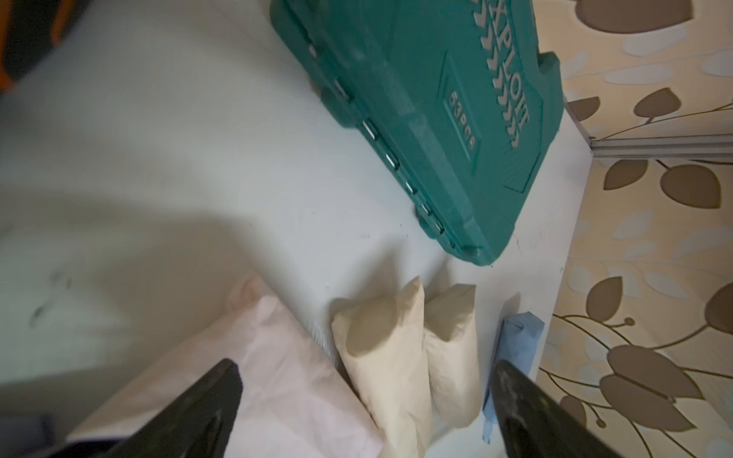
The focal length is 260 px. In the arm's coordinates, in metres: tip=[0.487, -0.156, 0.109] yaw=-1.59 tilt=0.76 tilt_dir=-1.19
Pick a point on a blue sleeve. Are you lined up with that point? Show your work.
Blue sleeve: pixel (515, 344)
Going straight down, the gripper lands at: (298, 314)
Offset right in the image ~ 0.345 m
Offset up in the image ~ -0.171 m
Image right, in the arm's axes = (cos(yaw), sin(yaw)) = (cos(-1.59), sin(-1.59)) = (-0.019, -1.000)
Image up, in the arm's axes = (-sin(yaw), cos(yaw)) = (1.000, -0.019)
Move = offset right * image right + offset up * image up = 0.345 * (-0.019, -1.000) + (-0.171) * (1.000, -0.019) = (-0.178, -0.342) m
New position = tip + move = (0.487, -0.156) + (-0.178, -0.342) = (0.309, -0.498) m
Length of the move = sqrt((-0.178)**2 + (-0.342)**2) = 0.386 m
Lined up (within 0.02 m)? 0.386 >= 0.02, so no
